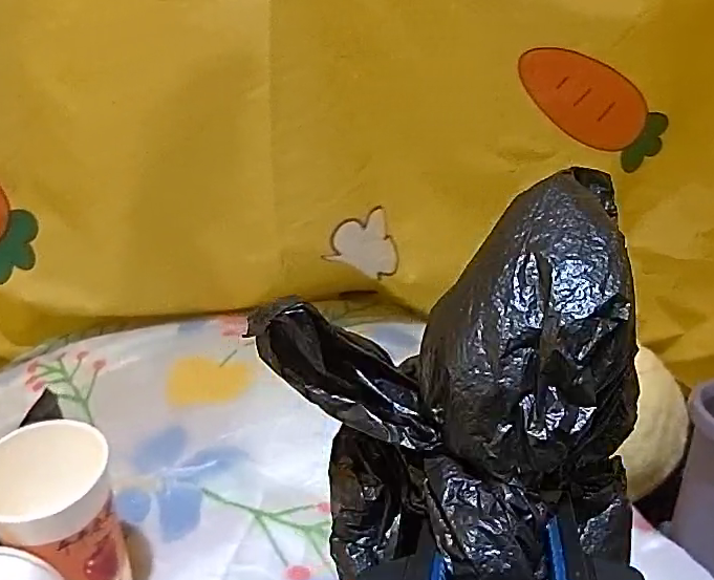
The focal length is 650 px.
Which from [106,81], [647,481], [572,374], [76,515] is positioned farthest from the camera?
[647,481]

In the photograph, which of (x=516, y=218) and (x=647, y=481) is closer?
(x=516, y=218)

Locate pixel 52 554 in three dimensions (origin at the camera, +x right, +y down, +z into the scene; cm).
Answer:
(-13.6, 10.6, 23.5)

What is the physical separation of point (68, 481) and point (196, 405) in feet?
0.53

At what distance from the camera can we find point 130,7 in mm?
371

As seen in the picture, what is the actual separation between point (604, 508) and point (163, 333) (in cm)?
43.7

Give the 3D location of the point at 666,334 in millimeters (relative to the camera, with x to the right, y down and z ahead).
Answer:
(333, 44, 633)

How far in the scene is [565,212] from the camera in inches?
4.40

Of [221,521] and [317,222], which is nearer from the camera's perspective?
[221,521]

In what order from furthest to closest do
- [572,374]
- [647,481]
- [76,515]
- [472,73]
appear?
[472,73] → [647,481] → [76,515] → [572,374]

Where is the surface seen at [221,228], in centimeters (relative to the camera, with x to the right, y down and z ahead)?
(-9.8, -4.5, 45.3)

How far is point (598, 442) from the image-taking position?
0.330 ft

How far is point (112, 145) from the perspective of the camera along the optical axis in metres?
0.42

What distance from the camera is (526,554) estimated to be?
0.09 m

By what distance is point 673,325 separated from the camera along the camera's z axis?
0.63 metres

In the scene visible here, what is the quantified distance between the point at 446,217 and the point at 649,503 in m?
0.29

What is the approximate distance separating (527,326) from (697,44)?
0.56 meters

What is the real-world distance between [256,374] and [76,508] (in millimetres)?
212

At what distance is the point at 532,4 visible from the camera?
0.50 meters

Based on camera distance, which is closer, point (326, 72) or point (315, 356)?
point (315, 356)

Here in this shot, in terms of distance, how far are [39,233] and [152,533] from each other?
27.5cm

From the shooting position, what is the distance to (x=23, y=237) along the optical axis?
0.47m

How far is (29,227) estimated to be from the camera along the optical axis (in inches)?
18.61
